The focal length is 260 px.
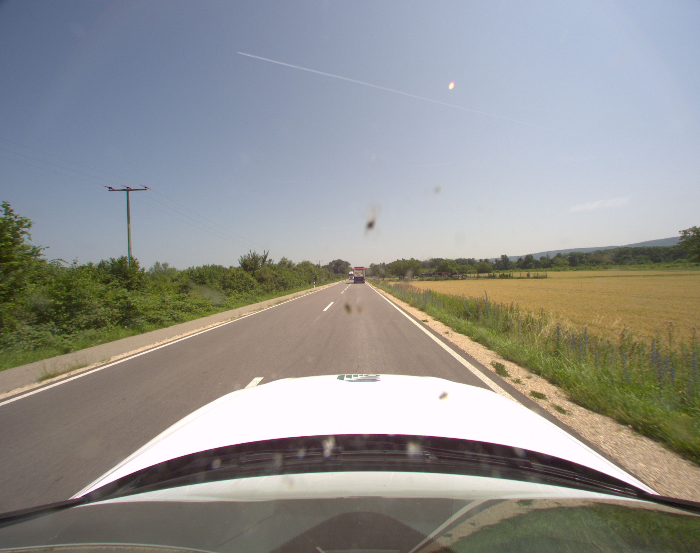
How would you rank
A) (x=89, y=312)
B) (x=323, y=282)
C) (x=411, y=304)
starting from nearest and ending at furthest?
1. (x=89, y=312)
2. (x=411, y=304)
3. (x=323, y=282)

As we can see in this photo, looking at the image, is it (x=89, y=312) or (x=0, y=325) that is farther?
(x=89, y=312)

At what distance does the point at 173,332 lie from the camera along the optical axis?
9671 mm

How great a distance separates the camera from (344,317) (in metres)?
10.0

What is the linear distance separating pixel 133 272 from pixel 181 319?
17.3 meters

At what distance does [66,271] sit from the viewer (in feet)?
28.2

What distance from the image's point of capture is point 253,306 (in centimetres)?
1845

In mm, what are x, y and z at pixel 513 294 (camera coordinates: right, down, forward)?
(13081, 1626, 21594)

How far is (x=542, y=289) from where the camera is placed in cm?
2721

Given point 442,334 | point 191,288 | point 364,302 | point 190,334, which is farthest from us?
point 191,288

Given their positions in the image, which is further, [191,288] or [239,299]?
[191,288]

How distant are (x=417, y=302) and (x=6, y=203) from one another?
46.5 feet

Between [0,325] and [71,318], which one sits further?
[71,318]

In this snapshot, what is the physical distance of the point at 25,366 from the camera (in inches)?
248

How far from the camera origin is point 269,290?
27299mm

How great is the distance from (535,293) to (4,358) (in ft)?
97.1

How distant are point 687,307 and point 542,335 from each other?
13214 millimetres

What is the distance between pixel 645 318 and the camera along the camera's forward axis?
33.8 feet

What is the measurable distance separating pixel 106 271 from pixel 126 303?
19.0 metres

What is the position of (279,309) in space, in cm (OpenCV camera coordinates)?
(-393, 177, 1374)

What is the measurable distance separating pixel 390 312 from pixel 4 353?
11.4 m

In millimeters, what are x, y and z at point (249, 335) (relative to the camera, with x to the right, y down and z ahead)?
(-2904, 1638, 7225)

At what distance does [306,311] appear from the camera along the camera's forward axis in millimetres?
12023
